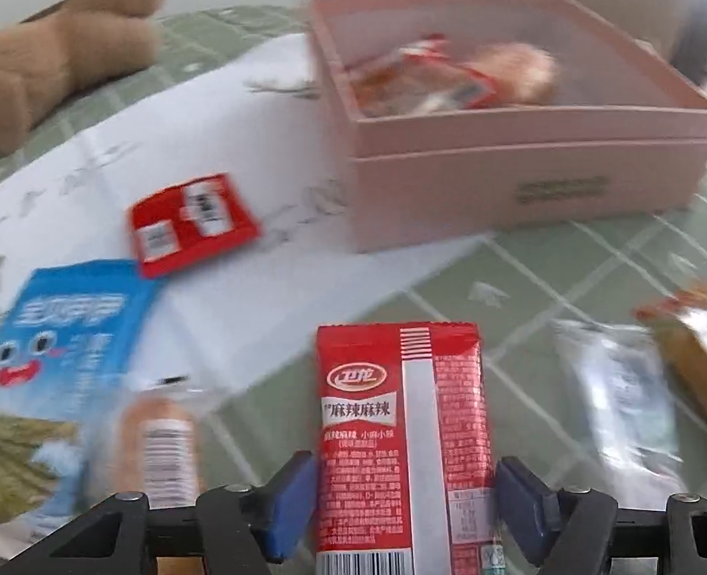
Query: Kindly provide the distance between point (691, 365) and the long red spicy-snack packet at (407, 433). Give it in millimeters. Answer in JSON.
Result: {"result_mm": 122}
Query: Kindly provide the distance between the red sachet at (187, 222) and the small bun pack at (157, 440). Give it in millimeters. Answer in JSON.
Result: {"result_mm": 131}
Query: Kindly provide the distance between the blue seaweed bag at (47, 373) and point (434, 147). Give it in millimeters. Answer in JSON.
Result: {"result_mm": 187}
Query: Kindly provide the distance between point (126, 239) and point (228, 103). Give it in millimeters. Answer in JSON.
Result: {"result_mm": 145}
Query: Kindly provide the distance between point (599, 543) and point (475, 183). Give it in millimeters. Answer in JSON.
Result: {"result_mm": 168}
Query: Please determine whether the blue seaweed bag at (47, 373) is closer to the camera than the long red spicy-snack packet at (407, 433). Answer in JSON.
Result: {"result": false}
